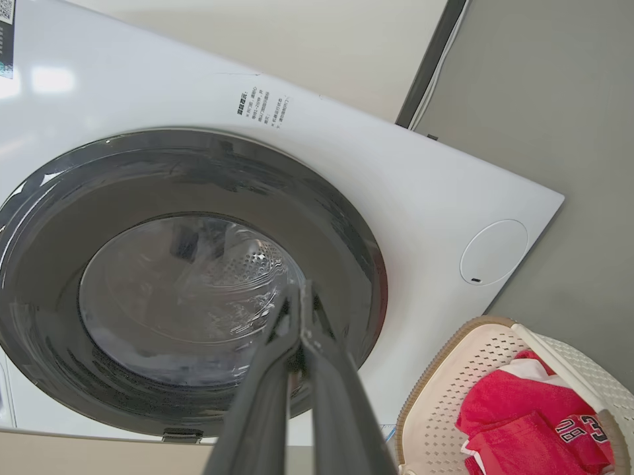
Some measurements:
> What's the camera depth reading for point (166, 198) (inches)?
About 12.2 inches.
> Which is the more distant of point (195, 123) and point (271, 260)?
Point (271, 260).
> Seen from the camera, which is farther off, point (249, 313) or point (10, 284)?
Point (249, 313).
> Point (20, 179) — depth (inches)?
About 12.1 inches.
